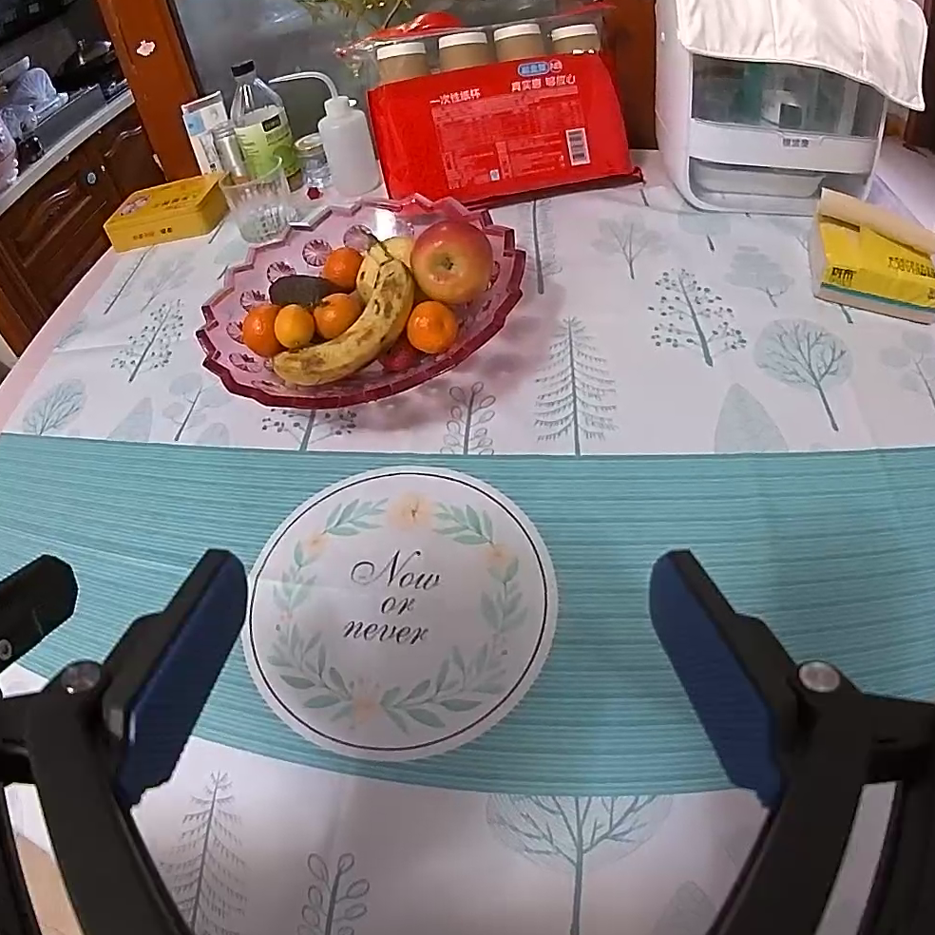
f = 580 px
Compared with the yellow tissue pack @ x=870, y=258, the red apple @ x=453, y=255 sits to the left in the photo.
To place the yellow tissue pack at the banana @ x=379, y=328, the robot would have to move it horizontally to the left in the image.
